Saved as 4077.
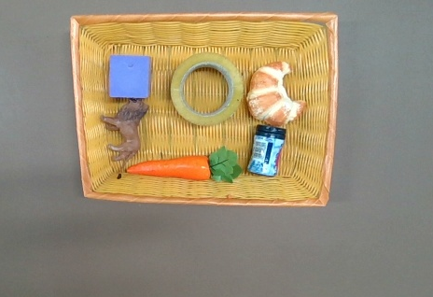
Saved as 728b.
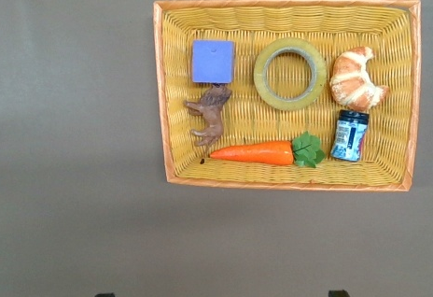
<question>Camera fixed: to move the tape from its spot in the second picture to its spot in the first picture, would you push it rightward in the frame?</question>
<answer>no</answer>
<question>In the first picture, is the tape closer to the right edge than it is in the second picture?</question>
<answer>no</answer>
